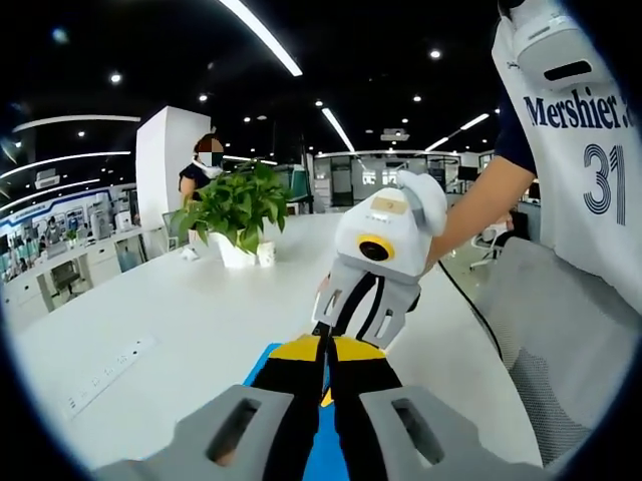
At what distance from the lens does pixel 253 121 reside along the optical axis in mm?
3651

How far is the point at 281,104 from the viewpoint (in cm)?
322.2

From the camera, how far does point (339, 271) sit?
0.627ft

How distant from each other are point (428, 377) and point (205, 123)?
4.07 m

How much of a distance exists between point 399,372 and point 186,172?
5.443ft

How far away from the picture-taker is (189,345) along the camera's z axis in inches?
10.97

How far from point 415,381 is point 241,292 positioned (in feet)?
1.40

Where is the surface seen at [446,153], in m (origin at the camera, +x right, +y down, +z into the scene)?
(3.426, -2.450, 4.843)

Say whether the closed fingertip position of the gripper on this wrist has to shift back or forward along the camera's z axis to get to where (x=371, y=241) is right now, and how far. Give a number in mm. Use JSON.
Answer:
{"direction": "forward", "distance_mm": 25}

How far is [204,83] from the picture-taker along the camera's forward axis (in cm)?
202.4

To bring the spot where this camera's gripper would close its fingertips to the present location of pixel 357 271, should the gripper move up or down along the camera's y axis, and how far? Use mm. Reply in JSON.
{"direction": "up", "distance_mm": 32}

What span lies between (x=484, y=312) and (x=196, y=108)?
4.12 metres

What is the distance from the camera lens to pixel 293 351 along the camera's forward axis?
0.09 m

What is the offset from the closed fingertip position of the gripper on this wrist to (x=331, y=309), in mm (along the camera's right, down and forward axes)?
(3, 2, 66)

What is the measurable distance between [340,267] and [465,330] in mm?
272

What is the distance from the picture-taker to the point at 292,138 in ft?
5.56

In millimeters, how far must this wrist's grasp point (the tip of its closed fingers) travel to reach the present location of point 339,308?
61

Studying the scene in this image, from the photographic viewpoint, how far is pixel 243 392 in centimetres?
5.2

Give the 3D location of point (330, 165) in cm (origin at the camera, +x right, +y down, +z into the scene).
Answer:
(15.2, -195.5, 524.6)

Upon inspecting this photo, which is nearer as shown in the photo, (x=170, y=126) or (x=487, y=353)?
(x=487, y=353)

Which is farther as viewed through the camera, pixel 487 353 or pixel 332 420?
pixel 487 353

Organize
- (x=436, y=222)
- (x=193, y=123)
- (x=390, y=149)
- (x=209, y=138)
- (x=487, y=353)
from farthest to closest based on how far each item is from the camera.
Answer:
(x=390, y=149) → (x=193, y=123) → (x=209, y=138) → (x=487, y=353) → (x=436, y=222)

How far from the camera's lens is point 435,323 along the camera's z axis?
0.32 meters

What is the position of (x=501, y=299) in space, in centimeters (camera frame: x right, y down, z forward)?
(31.2, 10.3, 26.6)

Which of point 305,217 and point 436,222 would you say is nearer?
point 436,222

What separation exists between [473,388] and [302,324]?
0.977 ft

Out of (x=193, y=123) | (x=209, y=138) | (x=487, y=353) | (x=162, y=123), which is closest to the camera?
(x=487, y=353)
